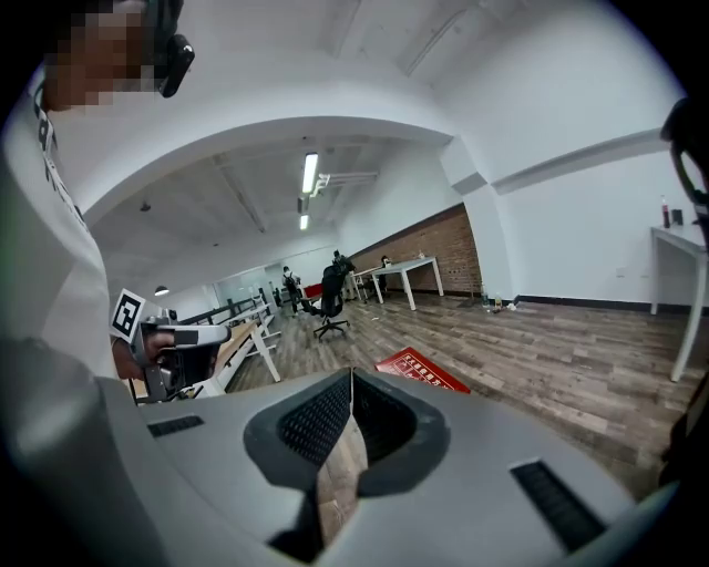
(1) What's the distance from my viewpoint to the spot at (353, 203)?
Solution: Approximately 469.9 cm.
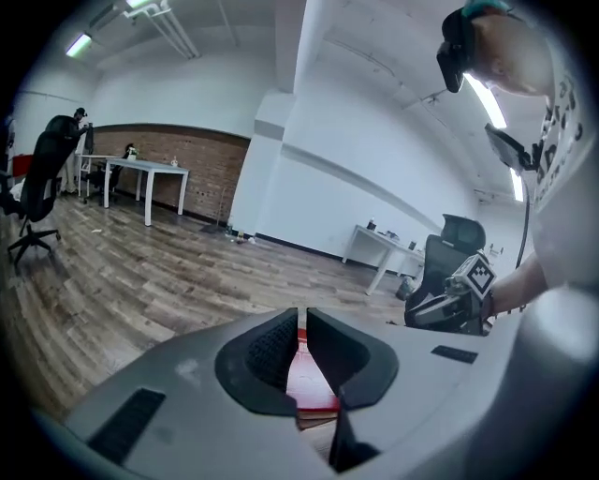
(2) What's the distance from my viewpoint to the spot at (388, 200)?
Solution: Approximately 230.7 cm.
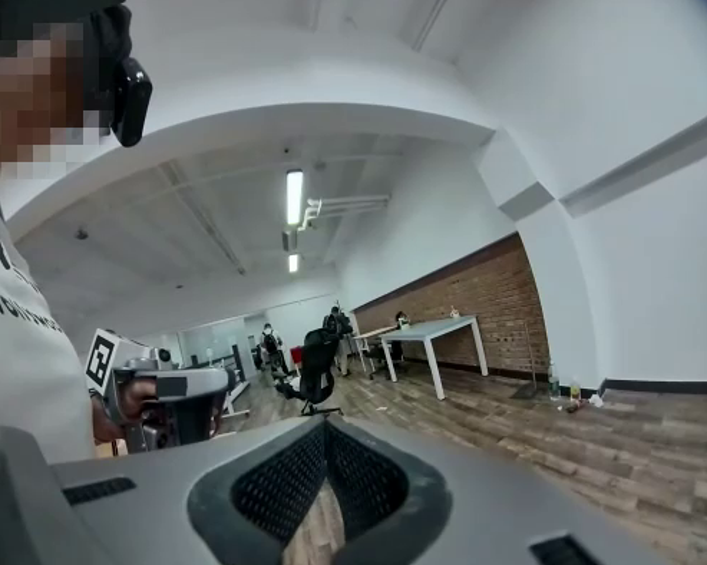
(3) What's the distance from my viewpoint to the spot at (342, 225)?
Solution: Approximately 463.9 cm.
